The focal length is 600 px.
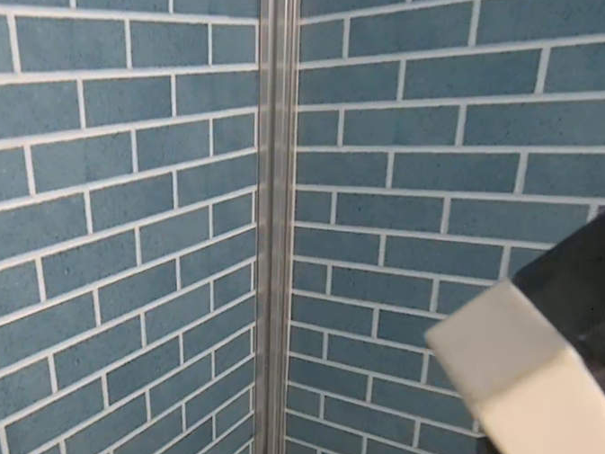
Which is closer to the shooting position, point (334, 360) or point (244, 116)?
point (244, 116)

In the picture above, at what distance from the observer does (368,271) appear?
2.534ft

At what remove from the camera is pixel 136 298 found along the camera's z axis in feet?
1.950

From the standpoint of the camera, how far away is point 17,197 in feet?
1.502

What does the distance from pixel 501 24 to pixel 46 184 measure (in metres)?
0.444

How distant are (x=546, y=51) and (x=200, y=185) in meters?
0.331

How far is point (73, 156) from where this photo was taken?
509 mm

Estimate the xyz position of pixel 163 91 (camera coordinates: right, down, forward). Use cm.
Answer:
(-13.8, -11.9, 60.6)

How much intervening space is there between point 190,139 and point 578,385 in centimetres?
56.0

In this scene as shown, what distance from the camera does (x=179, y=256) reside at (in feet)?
2.139

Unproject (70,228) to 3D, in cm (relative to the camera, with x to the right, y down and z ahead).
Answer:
(-20.2, -0.2, 51.1)

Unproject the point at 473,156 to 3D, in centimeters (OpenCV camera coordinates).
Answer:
(16.1, -5.7, 70.2)

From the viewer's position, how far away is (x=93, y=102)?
527mm

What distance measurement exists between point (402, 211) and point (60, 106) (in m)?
0.400

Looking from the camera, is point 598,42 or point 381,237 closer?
point 598,42

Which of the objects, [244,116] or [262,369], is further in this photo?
[262,369]

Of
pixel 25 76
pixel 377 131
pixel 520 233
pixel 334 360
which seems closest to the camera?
pixel 25 76

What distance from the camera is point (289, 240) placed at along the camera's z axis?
2.655ft

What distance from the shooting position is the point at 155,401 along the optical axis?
25.09 inches

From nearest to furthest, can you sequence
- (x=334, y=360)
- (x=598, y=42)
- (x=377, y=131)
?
(x=598, y=42) < (x=377, y=131) < (x=334, y=360)

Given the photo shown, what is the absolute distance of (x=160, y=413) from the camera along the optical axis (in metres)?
0.648

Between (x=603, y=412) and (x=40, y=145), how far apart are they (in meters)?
0.448

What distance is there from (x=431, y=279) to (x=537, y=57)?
21.6cm
